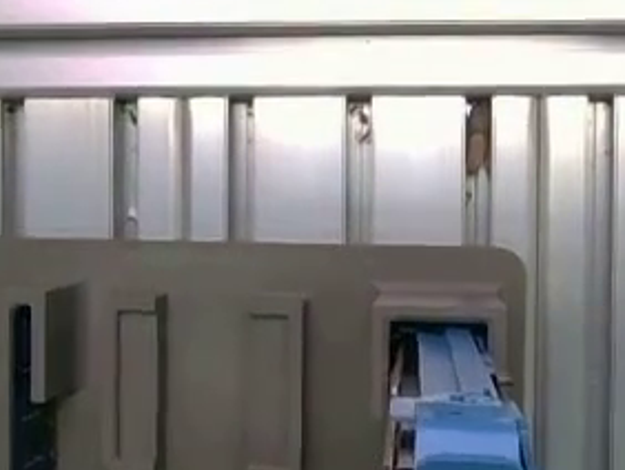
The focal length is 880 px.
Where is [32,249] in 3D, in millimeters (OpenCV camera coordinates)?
(-93, 5, 301)

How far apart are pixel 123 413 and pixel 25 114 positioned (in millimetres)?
107

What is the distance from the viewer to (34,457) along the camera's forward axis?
288 mm

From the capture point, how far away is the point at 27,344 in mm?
282

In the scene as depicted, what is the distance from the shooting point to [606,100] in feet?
0.93

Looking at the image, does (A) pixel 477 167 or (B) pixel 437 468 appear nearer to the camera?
(B) pixel 437 468

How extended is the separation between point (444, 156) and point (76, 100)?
0.415ft

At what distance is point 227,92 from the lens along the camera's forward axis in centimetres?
29.8

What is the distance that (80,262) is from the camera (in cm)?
29.7

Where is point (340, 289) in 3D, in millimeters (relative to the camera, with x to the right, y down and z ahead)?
(9, 17, 286)

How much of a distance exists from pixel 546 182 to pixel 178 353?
13.3 cm

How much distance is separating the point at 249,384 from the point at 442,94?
0.374ft

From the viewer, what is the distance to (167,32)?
0.30 meters

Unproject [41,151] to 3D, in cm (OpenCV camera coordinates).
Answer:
(-9.2, -2.9, 30.8)

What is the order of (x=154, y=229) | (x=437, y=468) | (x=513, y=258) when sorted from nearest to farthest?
(x=437, y=468), (x=513, y=258), (x=154, y=229)

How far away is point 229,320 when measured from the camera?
0.29 m

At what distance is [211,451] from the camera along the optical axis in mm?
293

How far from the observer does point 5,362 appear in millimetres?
276

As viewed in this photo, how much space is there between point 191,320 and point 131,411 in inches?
1.35

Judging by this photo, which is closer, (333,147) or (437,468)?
(437,468)

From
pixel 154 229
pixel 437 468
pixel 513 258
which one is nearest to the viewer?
pixel 437 468

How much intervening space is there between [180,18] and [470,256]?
12.5cm

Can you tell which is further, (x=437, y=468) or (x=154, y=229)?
(x=154, y=229)
